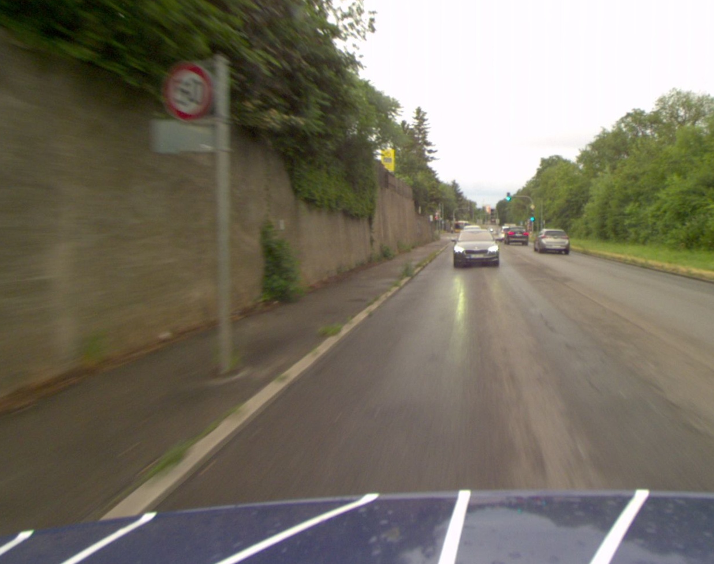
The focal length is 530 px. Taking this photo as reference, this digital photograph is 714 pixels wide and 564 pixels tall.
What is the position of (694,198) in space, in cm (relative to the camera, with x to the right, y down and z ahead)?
(1653, -396, 2268)

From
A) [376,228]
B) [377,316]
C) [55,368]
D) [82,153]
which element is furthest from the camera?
[376,228]

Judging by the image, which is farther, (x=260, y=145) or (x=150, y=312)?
(x=260, y=145)

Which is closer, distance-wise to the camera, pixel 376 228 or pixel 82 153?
pixel 82 153

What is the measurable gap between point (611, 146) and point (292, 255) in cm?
5370

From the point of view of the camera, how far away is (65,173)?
6089 mm

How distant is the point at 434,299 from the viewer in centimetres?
1196

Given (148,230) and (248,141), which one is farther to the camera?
(248,141)

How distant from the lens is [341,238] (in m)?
17.1

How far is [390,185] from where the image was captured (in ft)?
91.3

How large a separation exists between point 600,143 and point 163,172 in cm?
5595

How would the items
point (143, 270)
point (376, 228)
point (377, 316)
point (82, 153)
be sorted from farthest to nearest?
point (376, 228)
point (377, 316)
point (143, 270)
point (82, 153)

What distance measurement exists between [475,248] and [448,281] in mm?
4251

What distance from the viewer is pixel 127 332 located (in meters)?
6.96

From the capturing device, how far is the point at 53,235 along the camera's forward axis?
5.92 m

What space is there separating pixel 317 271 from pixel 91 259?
26.9ft

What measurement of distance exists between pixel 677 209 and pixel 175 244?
24.3 m

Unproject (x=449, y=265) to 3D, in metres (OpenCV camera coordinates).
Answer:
(3.94, -0.69, 21.26)

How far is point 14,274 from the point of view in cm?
548

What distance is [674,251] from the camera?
2213 cm

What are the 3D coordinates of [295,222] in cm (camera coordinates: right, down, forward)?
(-130, -145, 1292)

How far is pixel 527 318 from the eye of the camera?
28.8 ft

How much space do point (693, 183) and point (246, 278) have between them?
23931mm
